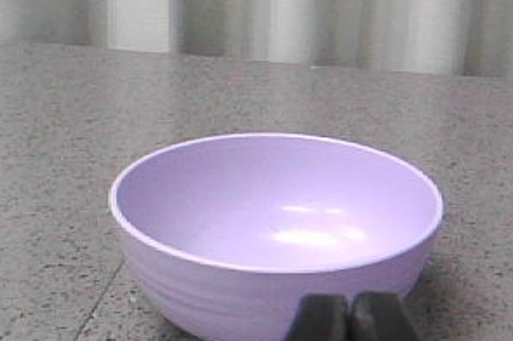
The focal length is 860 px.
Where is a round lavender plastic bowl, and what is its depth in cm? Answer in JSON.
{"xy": [239, 225], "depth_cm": 40.2}
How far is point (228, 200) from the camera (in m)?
0.403
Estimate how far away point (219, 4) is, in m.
0.784
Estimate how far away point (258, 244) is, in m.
0.400
